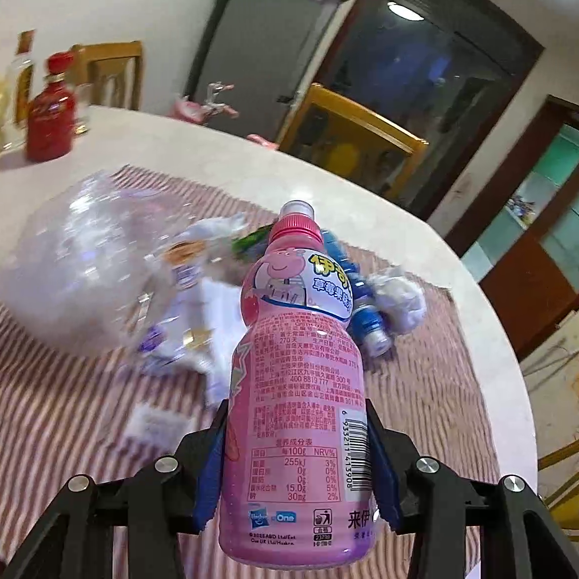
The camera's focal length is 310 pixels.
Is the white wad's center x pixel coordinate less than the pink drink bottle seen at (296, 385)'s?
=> no
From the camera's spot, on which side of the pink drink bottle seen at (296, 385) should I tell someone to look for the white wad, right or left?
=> right
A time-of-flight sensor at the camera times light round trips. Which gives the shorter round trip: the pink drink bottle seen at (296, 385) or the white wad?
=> the pink drink bottle
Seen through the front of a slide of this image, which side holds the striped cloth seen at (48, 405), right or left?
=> left
